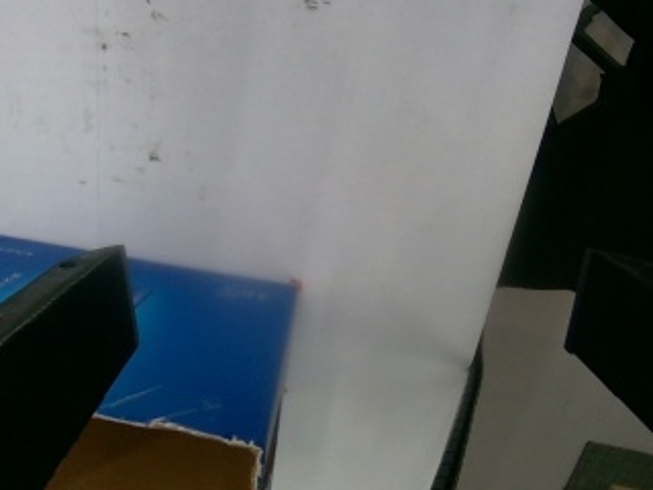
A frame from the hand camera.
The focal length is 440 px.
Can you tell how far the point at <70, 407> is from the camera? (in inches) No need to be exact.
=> 3 in
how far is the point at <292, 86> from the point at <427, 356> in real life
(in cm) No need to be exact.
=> 22 cm
